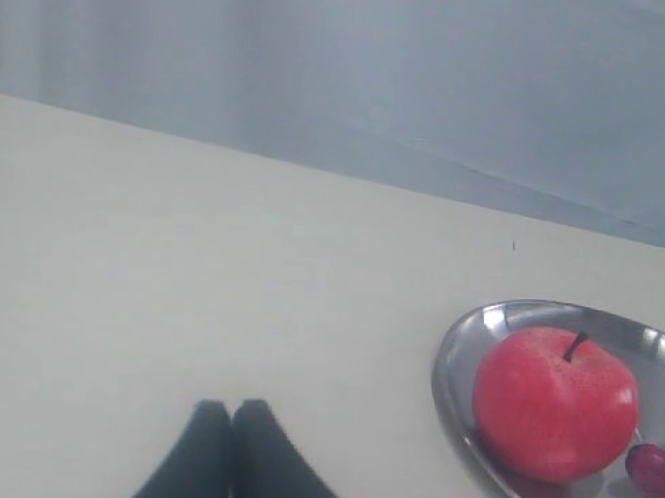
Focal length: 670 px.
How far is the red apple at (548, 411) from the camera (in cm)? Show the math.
True size ≈ 7.9 cm
Edges: (507, 465), (599, 345)
Size in the image = √((599 − 507)² + (465 − 345)²) = 151 px
Depth = focal length × true size ÷ size in the image = 670 × 7.9 ÷ 151 = 35.1 cm
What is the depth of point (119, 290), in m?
0.45
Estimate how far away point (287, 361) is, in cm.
41.7
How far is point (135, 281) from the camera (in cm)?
45.5
